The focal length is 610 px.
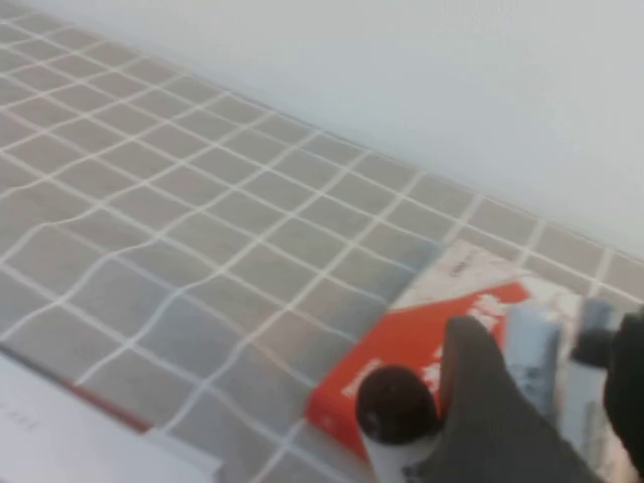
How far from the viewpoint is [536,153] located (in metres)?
0.449

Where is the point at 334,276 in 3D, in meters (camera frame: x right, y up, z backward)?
(0.012, -0.017, -0.364)

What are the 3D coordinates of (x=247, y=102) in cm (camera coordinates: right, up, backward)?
(-5.9, 12.8, -53.4)

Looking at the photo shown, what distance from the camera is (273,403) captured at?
283 mm

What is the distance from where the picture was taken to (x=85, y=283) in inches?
12.87

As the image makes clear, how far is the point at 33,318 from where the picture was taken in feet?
0.991

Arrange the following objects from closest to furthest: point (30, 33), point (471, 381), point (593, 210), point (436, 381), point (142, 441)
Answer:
1. point (471, 381)
2. point (142, 441)
3. point (436, 381)
4. point (593, 210)
5. point (30, 33)

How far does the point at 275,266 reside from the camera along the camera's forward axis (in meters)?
0.363

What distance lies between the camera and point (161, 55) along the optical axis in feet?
1.908

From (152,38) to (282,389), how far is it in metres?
0.415

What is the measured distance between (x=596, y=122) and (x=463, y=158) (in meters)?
0.097

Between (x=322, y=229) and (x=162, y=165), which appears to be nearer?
(x=322, y=229)

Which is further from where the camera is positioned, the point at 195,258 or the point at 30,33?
the point at 30,33

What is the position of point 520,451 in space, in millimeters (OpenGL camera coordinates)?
(23, -23, -69)

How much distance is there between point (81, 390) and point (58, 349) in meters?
0.028

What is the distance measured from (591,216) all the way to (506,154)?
0.076 metres

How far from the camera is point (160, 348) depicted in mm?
299

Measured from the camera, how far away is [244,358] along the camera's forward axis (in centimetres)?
30.2

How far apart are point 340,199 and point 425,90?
11.4cm

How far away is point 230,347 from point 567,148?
0.935 feet

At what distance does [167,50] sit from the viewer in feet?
1.888

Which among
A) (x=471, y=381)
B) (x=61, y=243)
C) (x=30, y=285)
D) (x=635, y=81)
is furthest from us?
(x=635, y=81)

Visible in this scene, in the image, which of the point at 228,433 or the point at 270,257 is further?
the point at 270,257
